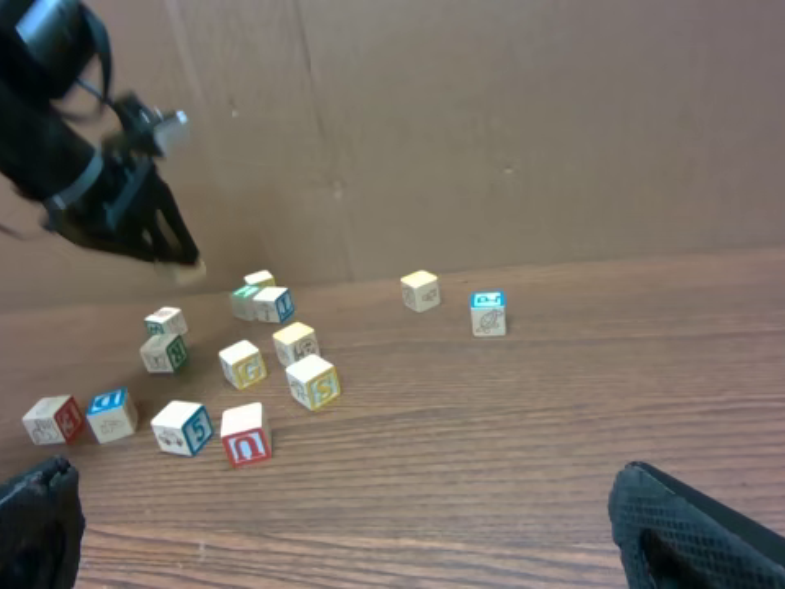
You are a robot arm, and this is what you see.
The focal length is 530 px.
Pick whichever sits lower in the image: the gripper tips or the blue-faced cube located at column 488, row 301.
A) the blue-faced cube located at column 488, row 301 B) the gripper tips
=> B
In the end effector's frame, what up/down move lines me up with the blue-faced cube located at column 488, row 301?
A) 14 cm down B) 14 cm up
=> A
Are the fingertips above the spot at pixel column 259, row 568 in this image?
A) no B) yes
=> B
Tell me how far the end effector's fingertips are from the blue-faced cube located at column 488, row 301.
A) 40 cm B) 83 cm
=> A
